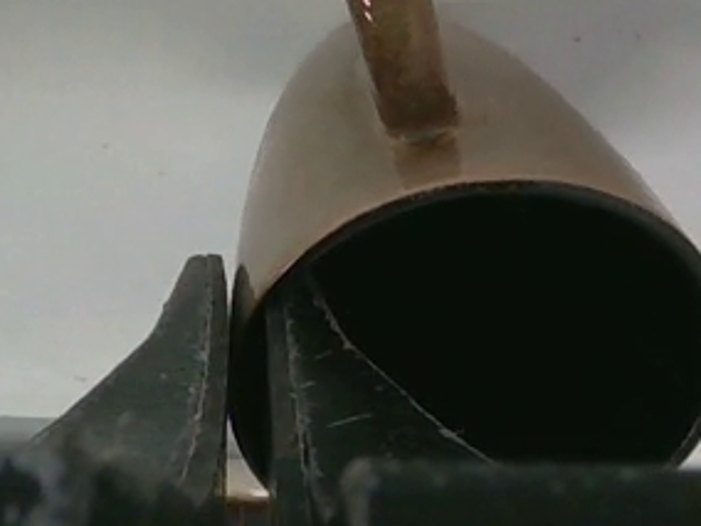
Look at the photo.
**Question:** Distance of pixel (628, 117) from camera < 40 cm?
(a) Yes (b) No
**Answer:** a

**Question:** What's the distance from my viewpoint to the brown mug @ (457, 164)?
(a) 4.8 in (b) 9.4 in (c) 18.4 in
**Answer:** a

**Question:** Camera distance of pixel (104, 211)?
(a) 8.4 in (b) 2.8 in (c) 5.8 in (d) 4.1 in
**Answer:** a

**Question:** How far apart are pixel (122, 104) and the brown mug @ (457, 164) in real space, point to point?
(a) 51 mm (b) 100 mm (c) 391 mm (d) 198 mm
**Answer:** b

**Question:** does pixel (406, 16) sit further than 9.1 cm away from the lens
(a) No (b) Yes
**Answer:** b

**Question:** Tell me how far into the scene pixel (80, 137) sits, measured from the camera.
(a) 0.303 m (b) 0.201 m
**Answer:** b

